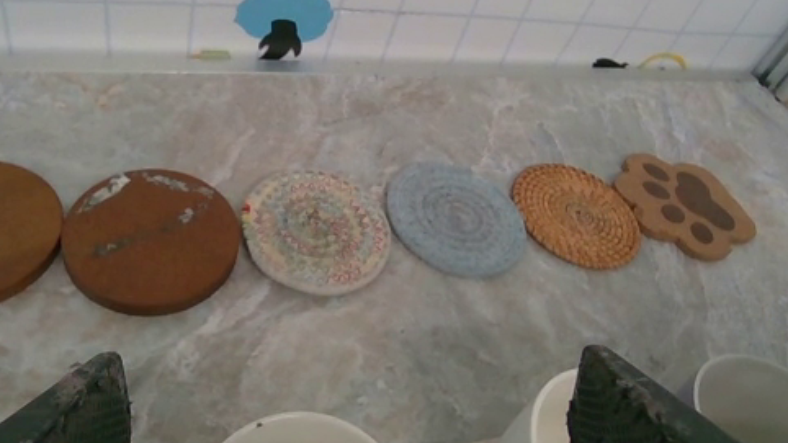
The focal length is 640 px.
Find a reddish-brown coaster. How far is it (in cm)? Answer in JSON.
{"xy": [152, 237], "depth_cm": 40.1}
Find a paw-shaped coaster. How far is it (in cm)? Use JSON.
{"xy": [682, 205], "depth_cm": 54.6}
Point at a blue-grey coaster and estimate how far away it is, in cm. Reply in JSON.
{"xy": [461, 224], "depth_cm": 47.5}
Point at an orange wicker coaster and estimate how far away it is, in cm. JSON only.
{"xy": [574, 213], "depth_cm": 51.3}
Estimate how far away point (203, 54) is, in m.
0.593
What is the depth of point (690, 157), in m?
0.612
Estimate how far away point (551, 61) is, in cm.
71.8
